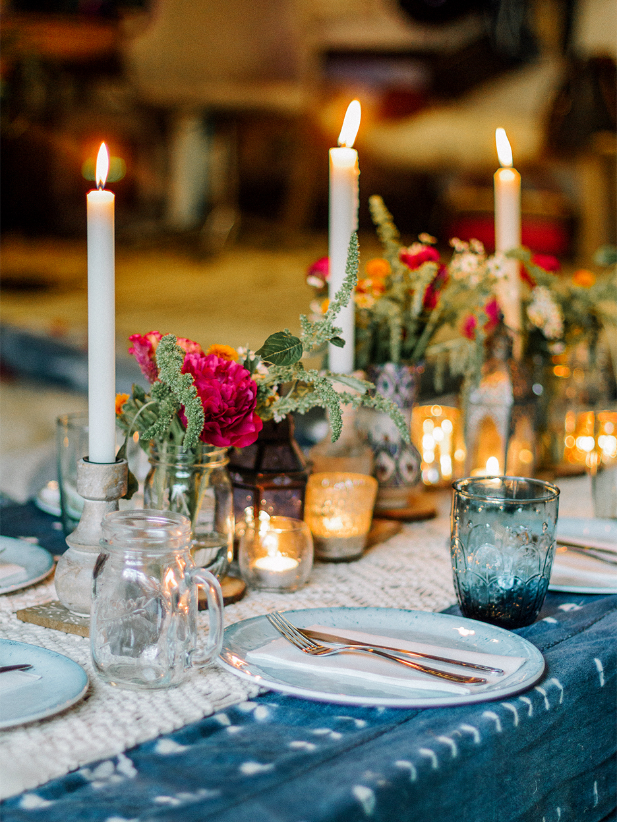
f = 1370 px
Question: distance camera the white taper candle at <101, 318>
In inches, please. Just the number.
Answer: 44.1

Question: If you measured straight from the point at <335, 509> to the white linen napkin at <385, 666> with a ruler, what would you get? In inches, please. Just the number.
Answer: 13.1

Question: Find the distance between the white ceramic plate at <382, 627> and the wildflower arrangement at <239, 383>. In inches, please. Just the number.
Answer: 9.3

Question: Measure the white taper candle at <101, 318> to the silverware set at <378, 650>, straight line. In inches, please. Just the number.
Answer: 13.7

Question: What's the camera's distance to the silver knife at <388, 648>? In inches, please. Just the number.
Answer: 41.8

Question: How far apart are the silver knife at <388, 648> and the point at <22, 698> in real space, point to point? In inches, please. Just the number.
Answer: 11.0

